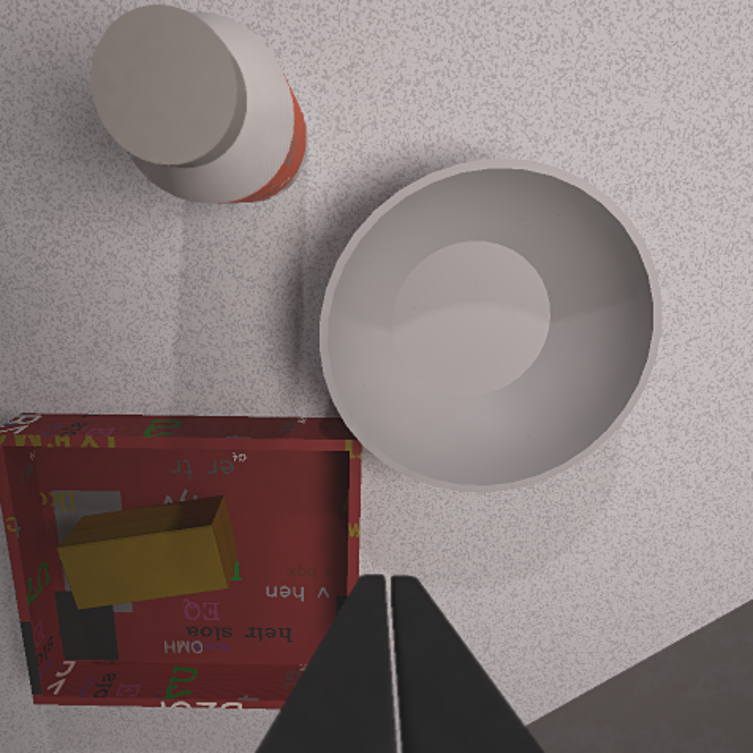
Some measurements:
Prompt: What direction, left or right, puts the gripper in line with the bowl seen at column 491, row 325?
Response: right

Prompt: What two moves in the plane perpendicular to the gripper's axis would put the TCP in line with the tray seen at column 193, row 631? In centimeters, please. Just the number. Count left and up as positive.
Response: [8.5, -13.6]

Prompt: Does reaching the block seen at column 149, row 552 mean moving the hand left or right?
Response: left

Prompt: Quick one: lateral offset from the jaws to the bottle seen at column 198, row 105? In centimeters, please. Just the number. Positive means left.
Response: 3.9

